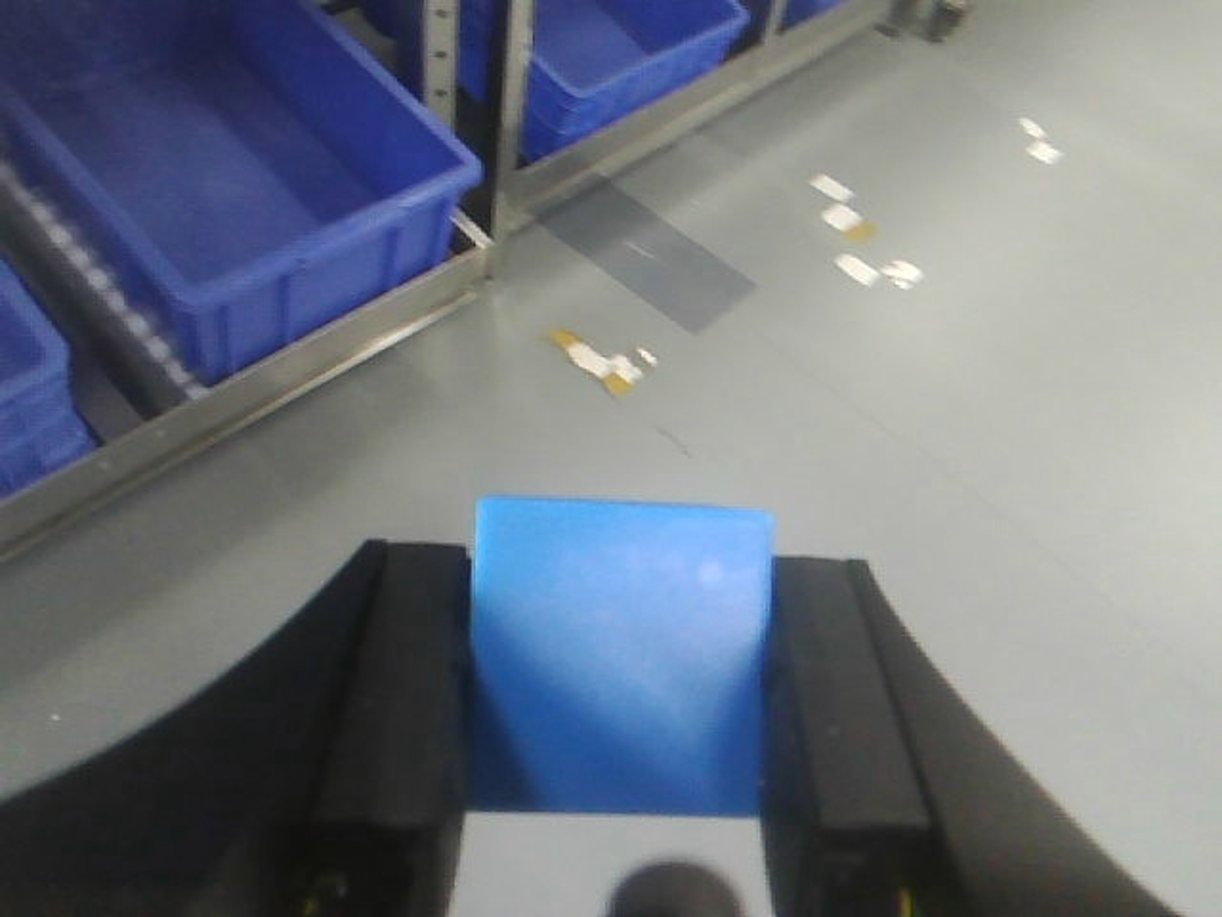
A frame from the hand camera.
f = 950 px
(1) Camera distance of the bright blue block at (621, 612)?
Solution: Roughly 10.2 cm.
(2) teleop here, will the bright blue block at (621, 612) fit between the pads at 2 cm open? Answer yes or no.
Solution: No.
